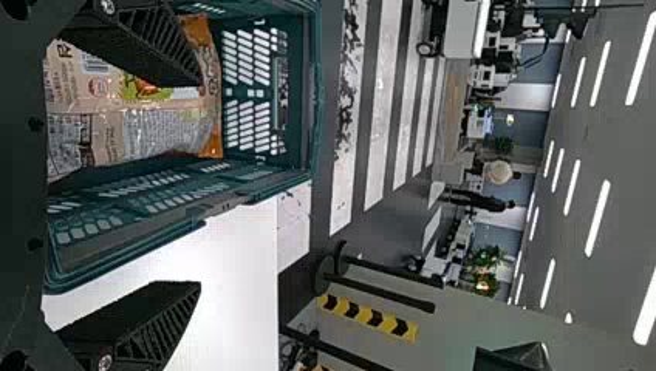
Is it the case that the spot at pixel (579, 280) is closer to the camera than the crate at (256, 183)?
no

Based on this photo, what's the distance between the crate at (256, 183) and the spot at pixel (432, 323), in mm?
I'd say 2506 mm.

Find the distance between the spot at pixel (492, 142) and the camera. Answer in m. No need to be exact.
13.38 m from the camera.

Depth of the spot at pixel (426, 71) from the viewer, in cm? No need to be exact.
463 cm.

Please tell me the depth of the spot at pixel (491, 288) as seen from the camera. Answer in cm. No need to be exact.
Close to 968 cm.

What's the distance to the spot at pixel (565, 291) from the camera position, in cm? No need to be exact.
Around 613 cm.

